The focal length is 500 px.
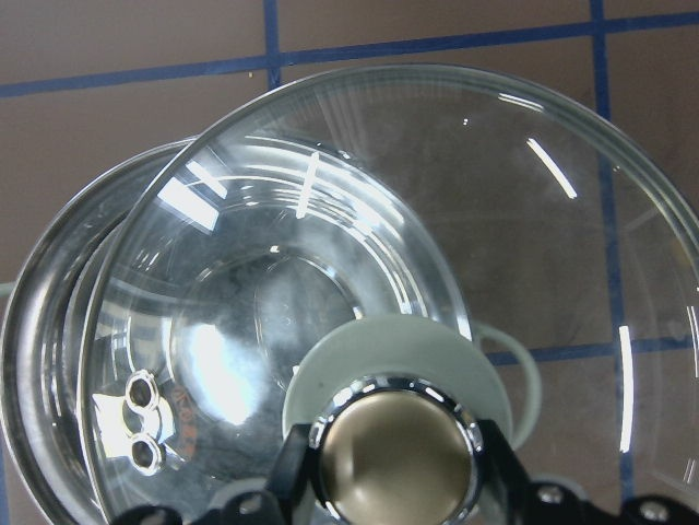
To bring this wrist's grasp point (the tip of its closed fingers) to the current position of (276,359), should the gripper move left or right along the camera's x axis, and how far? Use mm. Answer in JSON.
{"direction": "left", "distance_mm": 52}

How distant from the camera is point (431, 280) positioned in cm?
25.7

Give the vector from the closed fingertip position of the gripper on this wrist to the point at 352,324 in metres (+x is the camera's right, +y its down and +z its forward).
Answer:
(-0.012, -0.039, 0.002)

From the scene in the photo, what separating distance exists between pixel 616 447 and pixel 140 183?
37.1 cm

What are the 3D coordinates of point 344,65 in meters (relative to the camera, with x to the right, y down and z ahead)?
(-0.009, -0.144, 0.376)

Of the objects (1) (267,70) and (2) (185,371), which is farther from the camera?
(1) (267,70)

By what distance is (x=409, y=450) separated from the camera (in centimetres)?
13.2

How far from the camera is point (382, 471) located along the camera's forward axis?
13.2 cm

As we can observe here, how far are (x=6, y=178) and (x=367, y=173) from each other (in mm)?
314

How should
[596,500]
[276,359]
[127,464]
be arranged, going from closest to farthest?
[127,464]
[276,359]
[596,500]

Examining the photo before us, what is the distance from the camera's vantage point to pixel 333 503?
13.5cm

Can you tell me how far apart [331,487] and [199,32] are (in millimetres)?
354

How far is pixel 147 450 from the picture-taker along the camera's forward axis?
21.6 cm

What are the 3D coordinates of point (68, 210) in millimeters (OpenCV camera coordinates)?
(-174, -29, 304)

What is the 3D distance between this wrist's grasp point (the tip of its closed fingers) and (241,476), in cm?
9.9

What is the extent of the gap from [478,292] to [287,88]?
0.23 m

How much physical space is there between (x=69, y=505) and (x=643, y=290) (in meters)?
0.38

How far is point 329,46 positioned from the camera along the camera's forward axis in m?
0.38

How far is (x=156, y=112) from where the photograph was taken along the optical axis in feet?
1.25

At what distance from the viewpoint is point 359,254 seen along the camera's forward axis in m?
0.26

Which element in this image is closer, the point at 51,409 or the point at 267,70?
the point at 51,409

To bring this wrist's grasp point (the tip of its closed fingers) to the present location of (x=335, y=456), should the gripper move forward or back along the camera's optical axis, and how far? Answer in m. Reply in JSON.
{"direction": "back", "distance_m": 0.025}

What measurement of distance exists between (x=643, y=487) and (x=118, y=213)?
0.40 meters

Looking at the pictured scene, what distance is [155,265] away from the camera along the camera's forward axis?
221mm

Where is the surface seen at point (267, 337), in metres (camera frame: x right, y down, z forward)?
(-0.046, 0.040, 0.261)

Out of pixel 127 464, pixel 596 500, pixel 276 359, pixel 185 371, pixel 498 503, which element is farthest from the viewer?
pixel 596 500

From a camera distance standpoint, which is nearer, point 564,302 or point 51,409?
point 51,409
